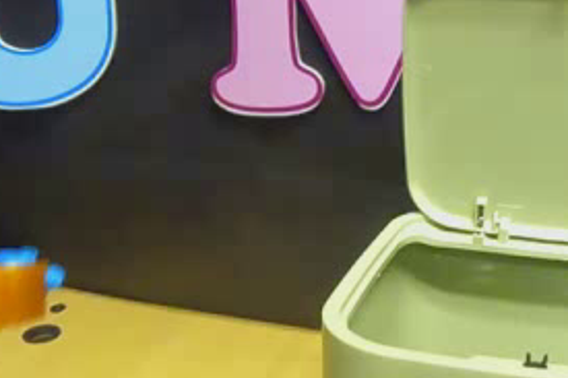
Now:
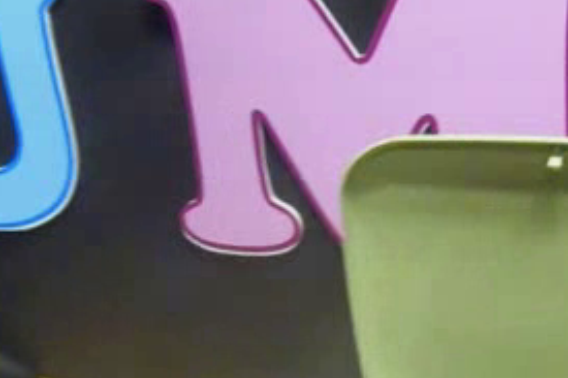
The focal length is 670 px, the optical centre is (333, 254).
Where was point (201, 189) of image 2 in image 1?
[235, 57]
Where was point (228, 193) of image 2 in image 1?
[260, 59]
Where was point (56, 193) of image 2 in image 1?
[91, 68]
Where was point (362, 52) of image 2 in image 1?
out of view
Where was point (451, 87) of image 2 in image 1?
out of view
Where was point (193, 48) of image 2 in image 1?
out of view
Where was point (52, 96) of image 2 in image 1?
out of view
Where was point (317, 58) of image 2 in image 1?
out of view
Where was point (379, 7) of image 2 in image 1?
out of view
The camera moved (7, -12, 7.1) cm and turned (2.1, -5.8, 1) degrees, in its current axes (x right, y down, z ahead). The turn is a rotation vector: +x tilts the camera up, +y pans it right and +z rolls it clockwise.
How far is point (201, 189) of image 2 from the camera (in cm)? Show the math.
Same point in image 1: (235, 57)
Lens distortion: too large to triangulate
Depth ≈ 53.8 cm
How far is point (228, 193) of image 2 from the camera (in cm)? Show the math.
Same point in image 1: (260, 59)
Lens distortion: too large to triangulate
Depth ≈ 52.9 cm
